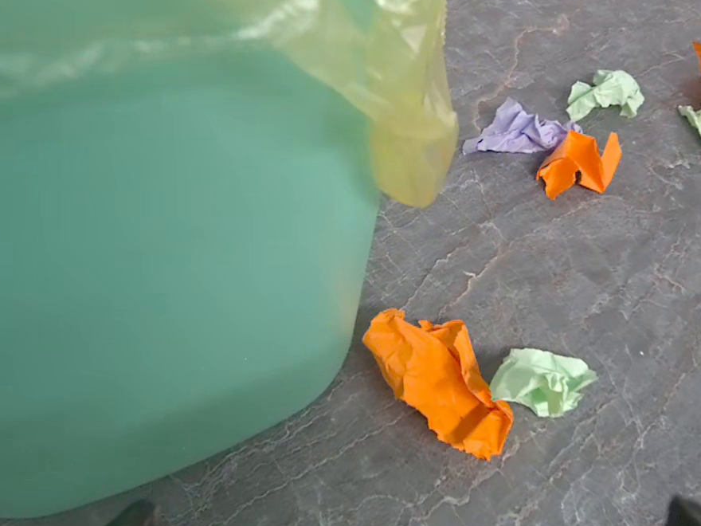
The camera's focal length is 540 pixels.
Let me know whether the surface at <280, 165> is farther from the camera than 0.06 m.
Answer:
Yep.
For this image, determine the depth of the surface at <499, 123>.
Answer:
0.378 m.
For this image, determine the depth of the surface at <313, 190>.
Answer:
0.129 m.
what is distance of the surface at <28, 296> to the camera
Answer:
0.119 m.
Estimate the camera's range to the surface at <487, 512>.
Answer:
0.255 m.
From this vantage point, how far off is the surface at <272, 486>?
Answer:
0.260 m.
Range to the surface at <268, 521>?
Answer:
0.253 m.
